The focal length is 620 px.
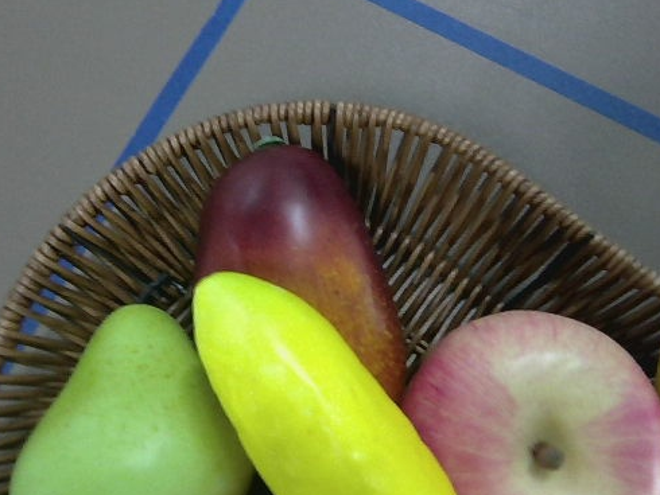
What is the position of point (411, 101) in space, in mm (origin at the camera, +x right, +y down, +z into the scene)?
(36, -64, 270)

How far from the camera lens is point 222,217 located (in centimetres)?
20.9

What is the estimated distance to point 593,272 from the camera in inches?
8.71

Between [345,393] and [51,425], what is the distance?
0.103m

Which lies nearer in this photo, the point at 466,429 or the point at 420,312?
the point at 466,429

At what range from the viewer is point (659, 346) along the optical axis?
21.8cm

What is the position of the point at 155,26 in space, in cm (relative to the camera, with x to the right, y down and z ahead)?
(-8.0, -10.1, 28.2)

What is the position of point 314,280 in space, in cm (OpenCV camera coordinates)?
(-0.5, 1.0, 19.7)

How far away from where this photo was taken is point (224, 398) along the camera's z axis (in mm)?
165

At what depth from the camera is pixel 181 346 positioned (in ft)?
0.672

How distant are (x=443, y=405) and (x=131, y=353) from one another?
100 millimetres

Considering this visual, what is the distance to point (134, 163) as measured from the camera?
0.228 m

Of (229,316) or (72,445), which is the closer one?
(229,316)

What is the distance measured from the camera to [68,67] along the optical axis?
0.924 ft

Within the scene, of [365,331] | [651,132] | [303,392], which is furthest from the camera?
[651,132]

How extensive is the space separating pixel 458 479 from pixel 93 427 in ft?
0.361

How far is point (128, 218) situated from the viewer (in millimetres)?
234

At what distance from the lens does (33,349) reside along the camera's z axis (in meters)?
0.230

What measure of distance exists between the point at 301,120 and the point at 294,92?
48mm

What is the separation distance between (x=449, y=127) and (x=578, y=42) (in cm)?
6.8

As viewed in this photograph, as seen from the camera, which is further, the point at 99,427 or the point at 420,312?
the point at 420,312

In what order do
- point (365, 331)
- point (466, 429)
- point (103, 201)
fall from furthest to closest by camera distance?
point (103, 201) → point (365, 331) → point (466, 429)

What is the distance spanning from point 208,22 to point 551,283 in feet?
0.612
